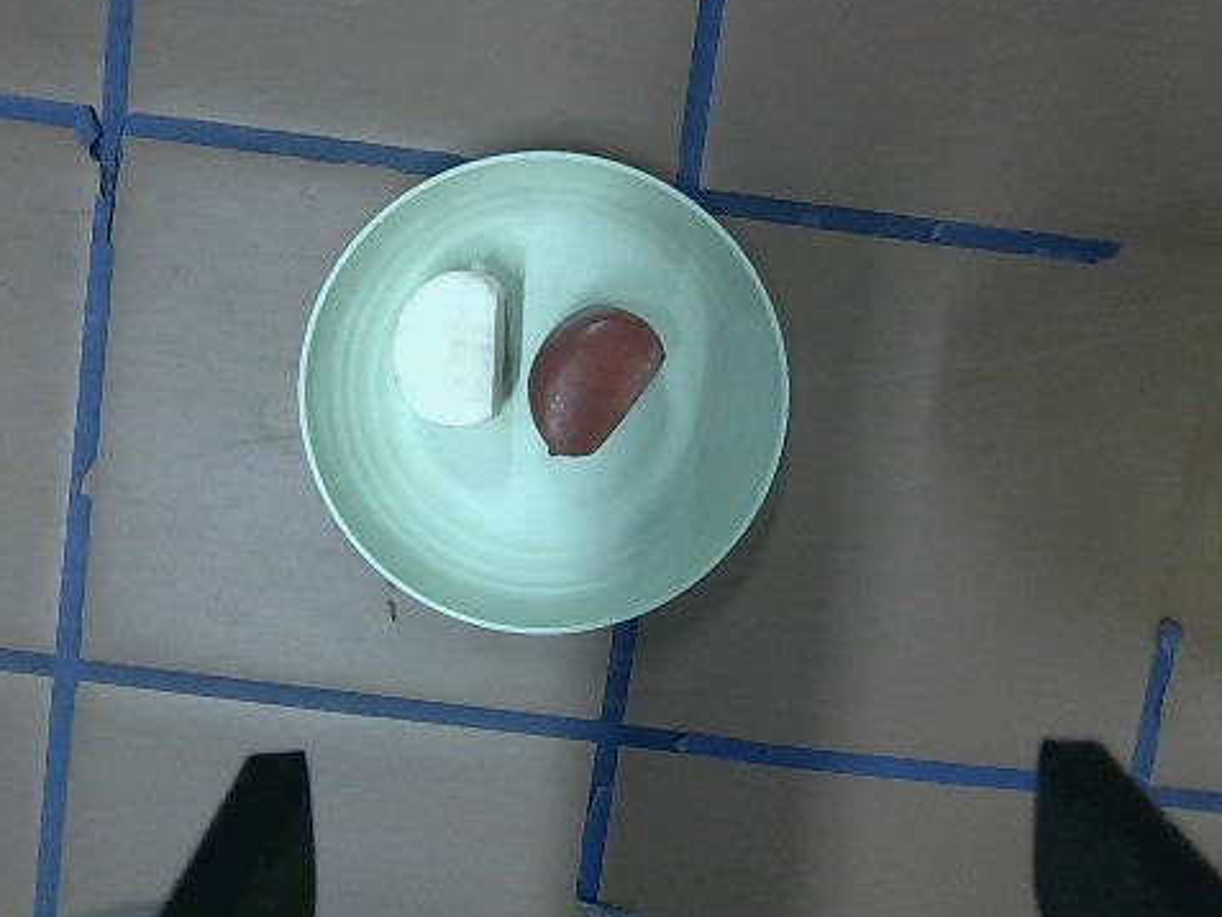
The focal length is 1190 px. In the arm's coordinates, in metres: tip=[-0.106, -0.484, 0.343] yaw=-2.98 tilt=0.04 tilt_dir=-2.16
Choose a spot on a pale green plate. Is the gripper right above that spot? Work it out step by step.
Pale green plate: at (511, 536)
Spot straight below the gripper: (591, 433)
Gap right in the image ≈ -0.035 m
Gap up in the image ≈ -0.051 m
Image right, in the arm's axes = (cos(yaw), sin(yaw)) = (cos(-2.98), sin(-2.98)) = (-0.987, -0.161)
Image up, in the arm's axes = (-sin(yaw), cos(yaw)) = (0.161, -0.987)
Move = gap right * image right + gap up * image up = -0.035 * (-0.987, -0.161) + (-0.051) * (0.161, -0.987) = (0.026, 0.056) m
Target = tip + move = (-0.106, -0.484) + (0.026, 0.056) = (-0.080, -0.428) m
Distance to move = sqrt(0.026^2 + 0.056^2) = 0.062 m
Lined up (within 0.02 m)? 0.062 >= 0.02, so no
